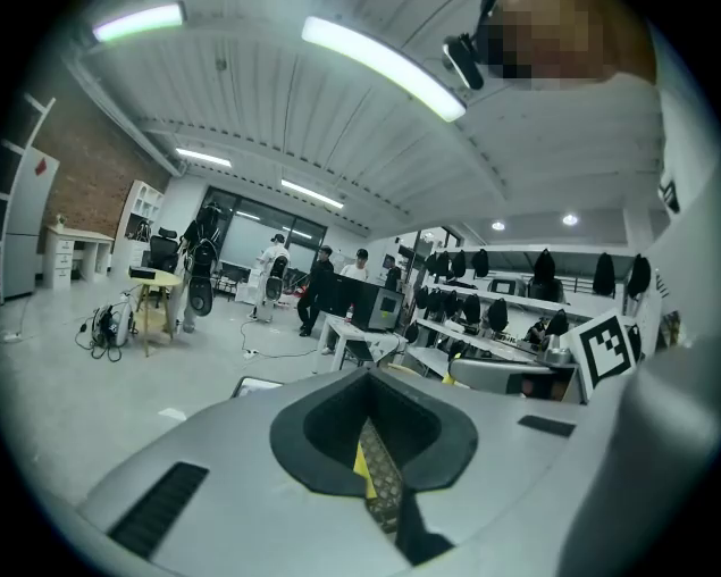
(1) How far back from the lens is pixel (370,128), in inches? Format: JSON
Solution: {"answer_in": 59.6}
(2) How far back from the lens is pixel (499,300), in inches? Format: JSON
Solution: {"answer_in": 43.6}
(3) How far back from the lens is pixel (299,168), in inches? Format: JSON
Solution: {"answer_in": 92.7}
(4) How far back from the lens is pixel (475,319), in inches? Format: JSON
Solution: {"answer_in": 50.6}
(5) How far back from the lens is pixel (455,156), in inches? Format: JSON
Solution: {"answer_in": 59.3}
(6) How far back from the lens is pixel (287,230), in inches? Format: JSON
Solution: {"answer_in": 170.8}
